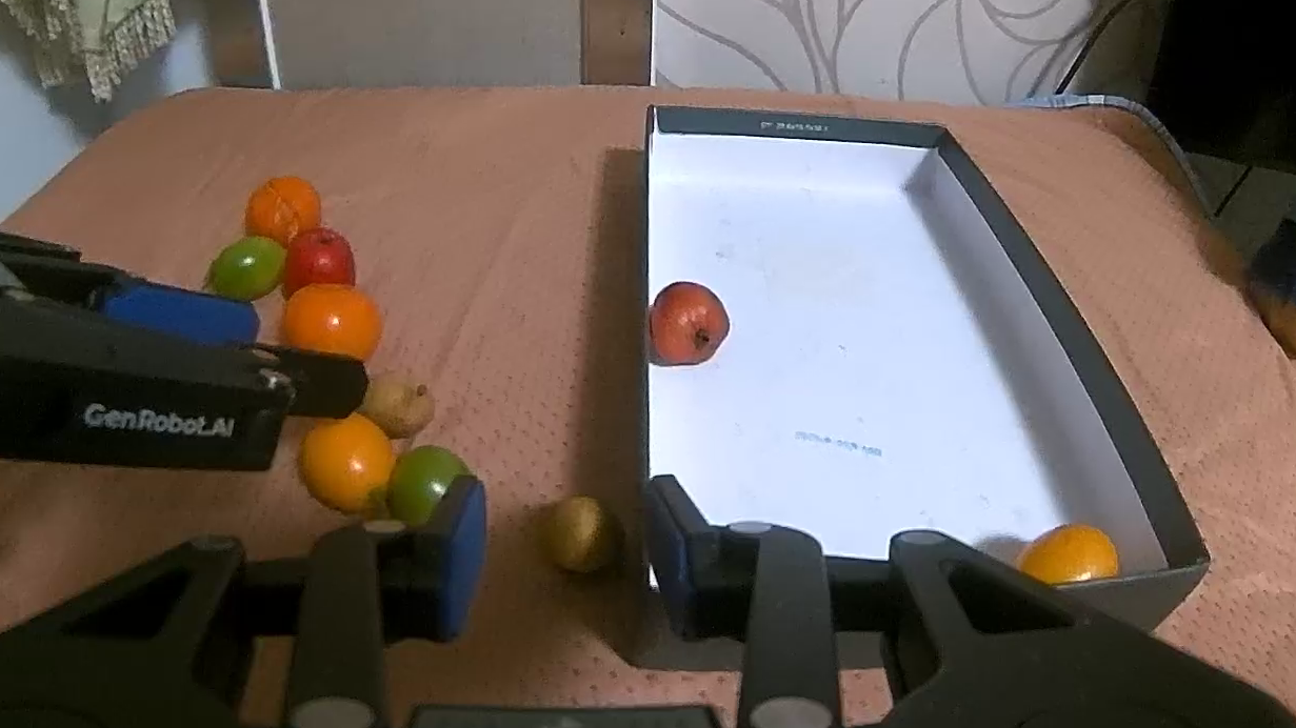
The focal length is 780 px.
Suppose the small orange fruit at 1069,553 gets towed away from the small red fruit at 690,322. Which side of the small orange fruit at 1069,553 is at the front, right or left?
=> right
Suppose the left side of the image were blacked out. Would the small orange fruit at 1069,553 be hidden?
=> no
